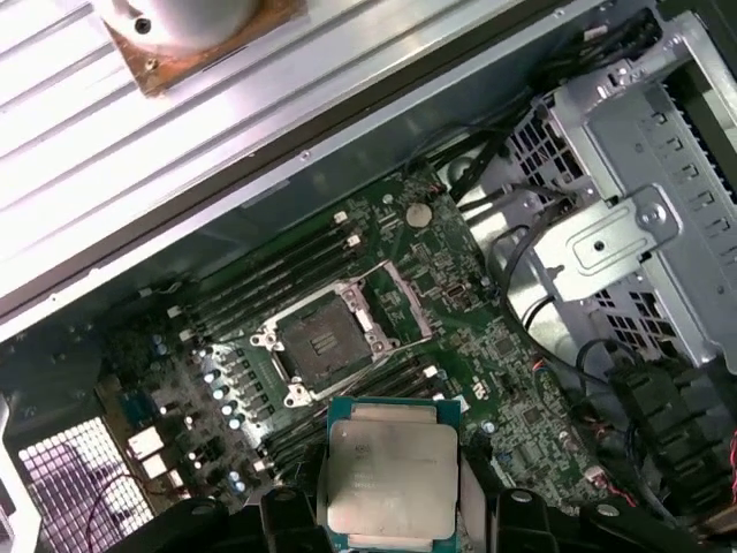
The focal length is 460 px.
**i need the depth for the cpu socket**
36.2 cm

**I'd like the distance from the camera to the motherboard.**
36.5 cm

**Give your best guess for how wide the cpu socket is.**
7.6 cm

